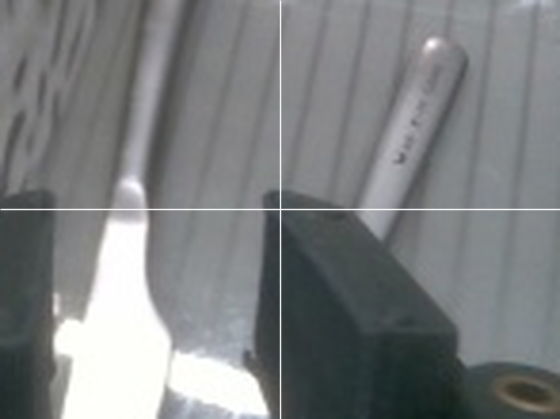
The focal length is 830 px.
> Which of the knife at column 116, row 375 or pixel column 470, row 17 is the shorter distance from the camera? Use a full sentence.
The nearer to the camera, of the knife at column 116, row 375 and pixel column 470, row 17, is the knife at column 116, row 375.
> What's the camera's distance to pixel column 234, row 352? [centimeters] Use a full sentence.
The range from the camera to pixel column 234, row 352 is 19.3cm.
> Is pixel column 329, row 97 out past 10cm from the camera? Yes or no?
Yes
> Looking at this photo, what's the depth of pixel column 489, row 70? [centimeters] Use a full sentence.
Relative to the camera, pixel column 489, row 70 sits at a depth of 22.6cm.
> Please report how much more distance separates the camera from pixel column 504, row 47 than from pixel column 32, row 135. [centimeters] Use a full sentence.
Relative to the camera, pixel column 504, row 47 is deeper than pixel column 32, row 135 by 4.2cm.
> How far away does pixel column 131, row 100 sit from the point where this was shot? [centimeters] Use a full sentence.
In camera coordinates, pixel column 131, row 100 has a depth of 21.3cm.
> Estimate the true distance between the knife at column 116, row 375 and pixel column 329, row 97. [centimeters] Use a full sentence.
The distance from the knife at column 116, row 375 to pixel column 329, row 97 is 8.9cm.
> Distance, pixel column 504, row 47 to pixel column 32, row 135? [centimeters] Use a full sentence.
The actual distance between pixel column 504, row 47 and pixel column 32, row 135 is close to 12.2cm.
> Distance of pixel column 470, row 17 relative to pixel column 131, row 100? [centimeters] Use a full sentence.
The straight-line distance between pixel column 131, row 100 and pixel column 470, row 17 is 9.1cm.
